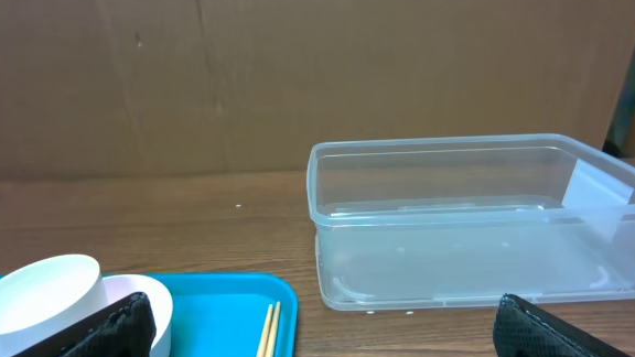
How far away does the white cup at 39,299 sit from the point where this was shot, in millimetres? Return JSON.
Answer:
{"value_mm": 242}
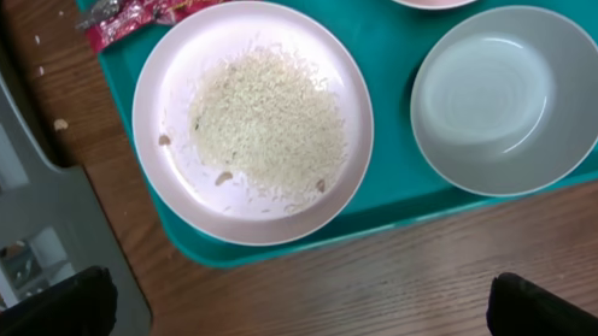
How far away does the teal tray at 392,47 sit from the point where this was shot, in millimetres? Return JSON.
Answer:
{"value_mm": 286}
